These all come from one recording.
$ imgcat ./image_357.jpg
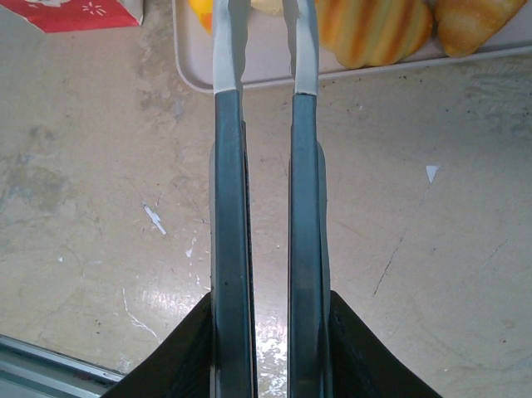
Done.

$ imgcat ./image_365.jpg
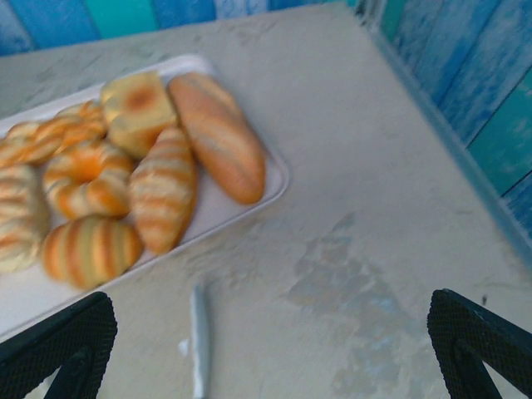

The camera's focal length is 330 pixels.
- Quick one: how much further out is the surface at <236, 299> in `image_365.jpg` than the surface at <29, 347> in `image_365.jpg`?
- 245 millimeters.
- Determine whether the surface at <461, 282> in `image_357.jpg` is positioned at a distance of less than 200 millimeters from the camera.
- No.
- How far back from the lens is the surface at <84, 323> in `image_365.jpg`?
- 82 millimeters.
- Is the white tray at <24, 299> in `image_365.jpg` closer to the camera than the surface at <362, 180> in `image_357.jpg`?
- No.
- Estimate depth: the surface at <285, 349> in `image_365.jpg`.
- 288 millimeters.
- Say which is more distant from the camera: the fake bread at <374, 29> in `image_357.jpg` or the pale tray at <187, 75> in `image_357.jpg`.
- The pale tray.
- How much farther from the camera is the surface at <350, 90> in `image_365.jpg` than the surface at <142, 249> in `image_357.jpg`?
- 141 millimeters.
